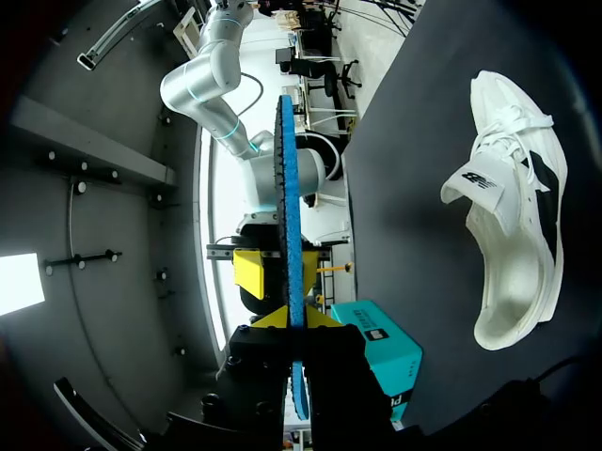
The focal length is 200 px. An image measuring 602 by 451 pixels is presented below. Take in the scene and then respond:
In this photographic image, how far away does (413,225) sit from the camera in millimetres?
400

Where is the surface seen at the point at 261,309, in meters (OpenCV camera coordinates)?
(-0.046, 0.096, 0.225)

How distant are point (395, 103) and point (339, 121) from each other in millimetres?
3400

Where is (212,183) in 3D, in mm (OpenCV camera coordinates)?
(-1546, -834, 3228)

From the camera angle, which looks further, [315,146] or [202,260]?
[202,260]

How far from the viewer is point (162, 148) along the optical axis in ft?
8.914

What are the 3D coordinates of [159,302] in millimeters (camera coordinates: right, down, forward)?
(-2231, 1144, 2449)

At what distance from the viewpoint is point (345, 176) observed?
3.139 ft

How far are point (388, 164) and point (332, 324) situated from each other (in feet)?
1.676

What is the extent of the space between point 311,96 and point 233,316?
4442 mm

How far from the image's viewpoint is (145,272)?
2254 mm

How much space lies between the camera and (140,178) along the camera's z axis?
6.633 ft

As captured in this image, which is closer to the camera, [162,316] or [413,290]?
[413,290]

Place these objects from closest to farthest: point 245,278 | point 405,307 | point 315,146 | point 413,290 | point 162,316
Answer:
point 245,278 < point 413,290 < point 405,307 < point 315,146 < point 162,316

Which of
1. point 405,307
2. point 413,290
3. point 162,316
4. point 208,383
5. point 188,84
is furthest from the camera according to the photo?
point 208,383

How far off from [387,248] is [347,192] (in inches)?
18.23

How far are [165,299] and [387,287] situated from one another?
3.394 metres

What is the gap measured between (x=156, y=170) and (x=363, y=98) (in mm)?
3092

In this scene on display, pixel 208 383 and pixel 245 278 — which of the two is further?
pixel 208 383

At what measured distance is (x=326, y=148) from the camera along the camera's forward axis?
2.255 metres

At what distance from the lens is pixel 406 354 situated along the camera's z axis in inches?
12.96

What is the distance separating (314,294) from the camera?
286.5cm

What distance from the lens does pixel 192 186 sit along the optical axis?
2876mm
